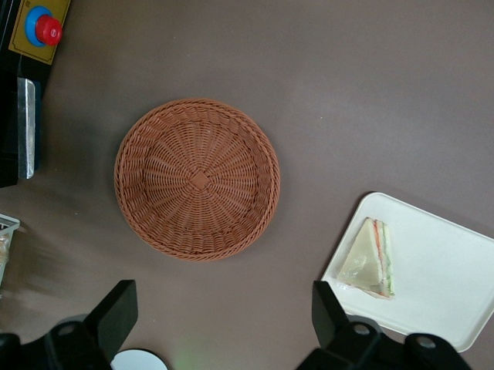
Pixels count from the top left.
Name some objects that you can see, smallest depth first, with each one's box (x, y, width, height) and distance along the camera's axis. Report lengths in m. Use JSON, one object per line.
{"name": "red emergency stop button", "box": [35, 15, 27, 31], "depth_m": 0.450}
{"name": "brown wicker basket", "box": [114, 99, 166, 162], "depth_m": 0.574}
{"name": "white plastic basket", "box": [0, 214, 20, 71], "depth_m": 0.578}
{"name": "wrapped sandwich", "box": [337, 217, 57, 81], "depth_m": 0.621}
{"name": "white rectangular tray", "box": [322, 193, 172, 159], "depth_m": 0.628}

